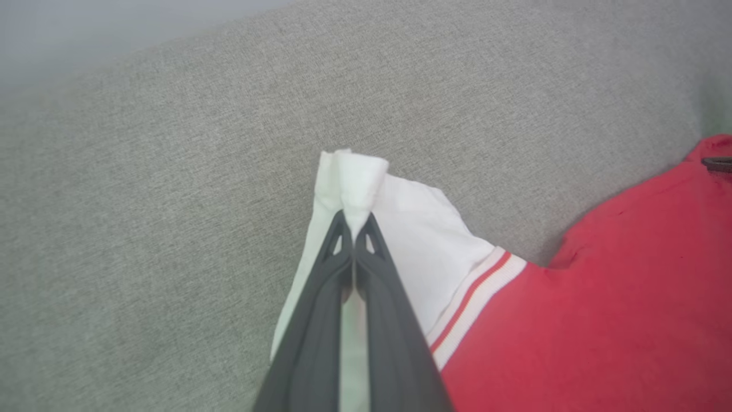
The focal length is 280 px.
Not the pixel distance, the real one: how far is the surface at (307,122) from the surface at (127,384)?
I get 17.3 cm.
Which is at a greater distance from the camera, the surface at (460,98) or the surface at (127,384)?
The surface at (460,98) lies farther out.
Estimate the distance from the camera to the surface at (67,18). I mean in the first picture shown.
Estimated at 26.3 cm.
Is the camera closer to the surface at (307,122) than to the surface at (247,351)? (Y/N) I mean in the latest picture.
N
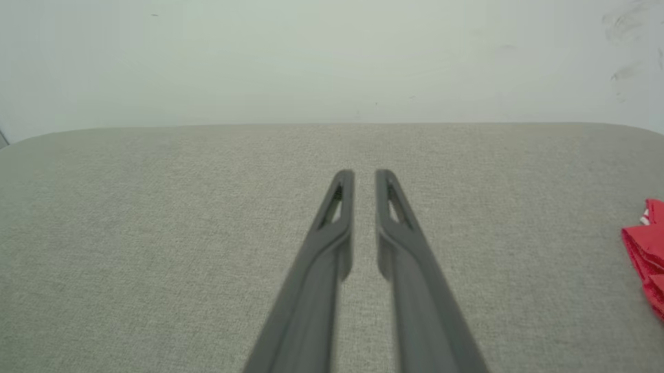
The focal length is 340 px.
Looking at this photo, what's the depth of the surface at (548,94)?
I'd estimate 56.3 cm.
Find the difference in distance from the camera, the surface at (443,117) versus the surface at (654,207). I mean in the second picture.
36.8 cm behind.
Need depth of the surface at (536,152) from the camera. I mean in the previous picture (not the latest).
I'd estimate 20.0 cm.
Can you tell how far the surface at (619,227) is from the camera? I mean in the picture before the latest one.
About 18.7 cm.
